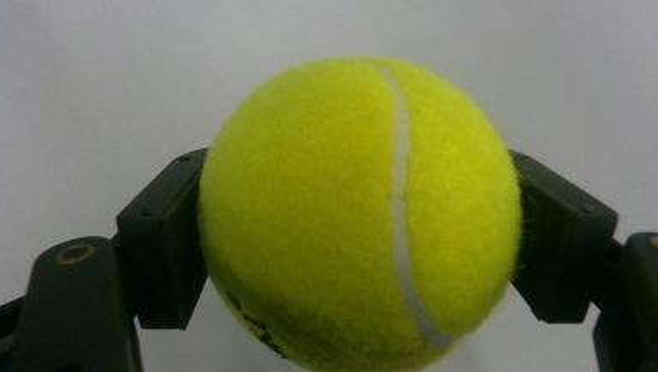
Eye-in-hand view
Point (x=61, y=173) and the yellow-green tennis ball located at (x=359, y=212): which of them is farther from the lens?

Point (x=61, y=173), it's more distant.

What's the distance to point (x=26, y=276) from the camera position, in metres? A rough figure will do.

Somewhere near 0.16 m.

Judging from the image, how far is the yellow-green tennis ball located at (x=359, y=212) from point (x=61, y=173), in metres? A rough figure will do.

0.16 m

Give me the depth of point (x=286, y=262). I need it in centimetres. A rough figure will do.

6 cm.

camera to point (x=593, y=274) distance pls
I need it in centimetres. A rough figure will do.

Roughly 8 cm from the viewpoint.

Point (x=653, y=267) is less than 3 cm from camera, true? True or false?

False.

